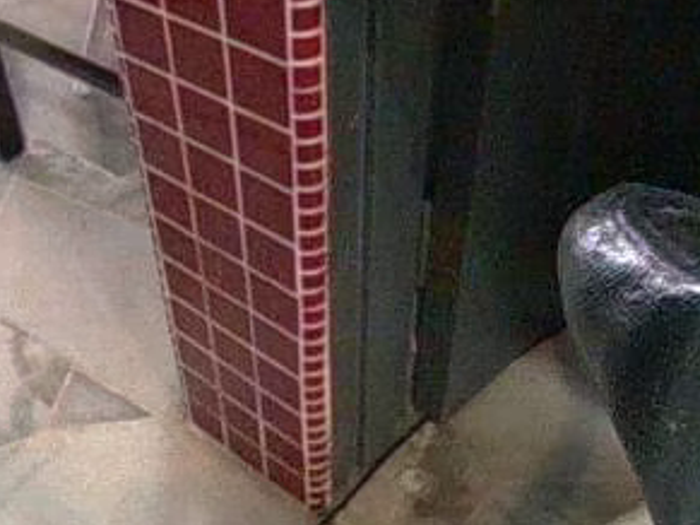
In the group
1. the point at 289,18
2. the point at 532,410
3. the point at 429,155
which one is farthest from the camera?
the point at 532,410

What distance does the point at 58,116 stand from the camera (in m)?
1.249

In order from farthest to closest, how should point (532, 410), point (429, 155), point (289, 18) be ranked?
point (532, 410) > point (429, 155) > point (289, 18)

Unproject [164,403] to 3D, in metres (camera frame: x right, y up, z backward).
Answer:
(-0.183, -0.139, -0.962)

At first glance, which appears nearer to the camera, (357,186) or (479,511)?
(357,186)

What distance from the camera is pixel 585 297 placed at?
99 millimetres

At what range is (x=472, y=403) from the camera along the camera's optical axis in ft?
3.200

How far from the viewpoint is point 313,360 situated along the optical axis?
0.735 m

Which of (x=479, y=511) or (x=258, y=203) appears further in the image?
(x=479, y=511)

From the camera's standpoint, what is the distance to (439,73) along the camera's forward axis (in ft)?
2.125

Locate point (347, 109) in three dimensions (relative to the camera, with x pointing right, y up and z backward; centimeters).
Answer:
(-0.2, 9.0, -57.6)

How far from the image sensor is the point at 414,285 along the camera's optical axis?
0.809 meters

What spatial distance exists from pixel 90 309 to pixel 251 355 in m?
0.324

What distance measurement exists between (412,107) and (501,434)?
418mm

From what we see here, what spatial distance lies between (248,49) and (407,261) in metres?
0.283

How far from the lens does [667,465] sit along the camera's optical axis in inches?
3.48

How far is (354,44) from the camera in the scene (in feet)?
1.783

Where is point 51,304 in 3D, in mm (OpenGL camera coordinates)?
(-323, -47, -1035)

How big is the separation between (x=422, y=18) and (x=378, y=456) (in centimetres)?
46.5

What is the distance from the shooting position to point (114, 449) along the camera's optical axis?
92.7cm

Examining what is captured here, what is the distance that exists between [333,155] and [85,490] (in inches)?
18.82

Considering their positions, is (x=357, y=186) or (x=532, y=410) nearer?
(x=357, y=186)

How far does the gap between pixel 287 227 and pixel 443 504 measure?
387mm
